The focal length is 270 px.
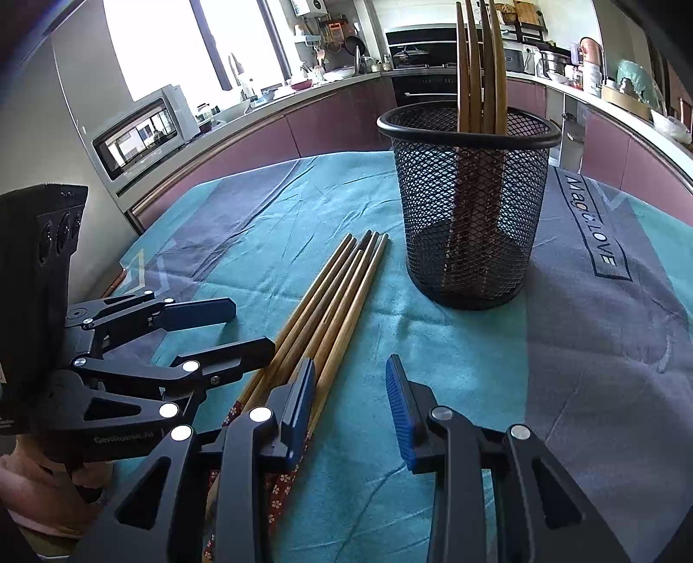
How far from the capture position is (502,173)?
0.08 metres

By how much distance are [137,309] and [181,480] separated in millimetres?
130

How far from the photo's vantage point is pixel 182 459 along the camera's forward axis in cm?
5.1

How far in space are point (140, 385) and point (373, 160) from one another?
12.20 inches

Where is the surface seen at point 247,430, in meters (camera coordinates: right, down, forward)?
(-0.030, 0.038, 0.068)

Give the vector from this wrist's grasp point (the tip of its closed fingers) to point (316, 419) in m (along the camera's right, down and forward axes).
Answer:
(-0.016, 0.020, -0.013)

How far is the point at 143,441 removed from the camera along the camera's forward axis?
0.07 m

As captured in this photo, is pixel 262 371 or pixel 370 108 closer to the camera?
pixel 262 371

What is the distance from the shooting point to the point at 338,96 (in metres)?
1.18

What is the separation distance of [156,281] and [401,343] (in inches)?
10.88

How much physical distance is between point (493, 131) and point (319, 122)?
1270 millimetres

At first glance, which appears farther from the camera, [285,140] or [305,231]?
[285,140]

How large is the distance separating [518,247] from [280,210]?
0.755ft

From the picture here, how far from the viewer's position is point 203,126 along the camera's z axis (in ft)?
2.65

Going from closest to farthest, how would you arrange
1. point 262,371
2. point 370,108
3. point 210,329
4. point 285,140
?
point 262,371, point 210,329, point 285,140, point 370,108

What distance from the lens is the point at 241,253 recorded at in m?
0.23

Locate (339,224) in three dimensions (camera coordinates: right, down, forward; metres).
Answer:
(-0.008, -0.065, 0.221)

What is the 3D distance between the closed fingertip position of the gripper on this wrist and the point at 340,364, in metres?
0.009

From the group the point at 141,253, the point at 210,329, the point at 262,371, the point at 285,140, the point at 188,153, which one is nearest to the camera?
the point at 262,371

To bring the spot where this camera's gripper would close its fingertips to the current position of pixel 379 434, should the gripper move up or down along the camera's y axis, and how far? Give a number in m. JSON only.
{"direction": "down", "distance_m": 0.024}

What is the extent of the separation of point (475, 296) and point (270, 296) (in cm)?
13.4

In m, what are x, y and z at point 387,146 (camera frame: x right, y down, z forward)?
(0.336, -1.324, 2.008)

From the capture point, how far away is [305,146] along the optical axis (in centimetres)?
103.3

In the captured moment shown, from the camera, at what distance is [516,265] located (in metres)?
0.12

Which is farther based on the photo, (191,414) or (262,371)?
(262,371)

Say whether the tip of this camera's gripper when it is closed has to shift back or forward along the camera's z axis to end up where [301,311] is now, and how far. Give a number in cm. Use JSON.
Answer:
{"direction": "forward", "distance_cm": 3.3}

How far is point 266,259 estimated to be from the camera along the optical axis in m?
0.21
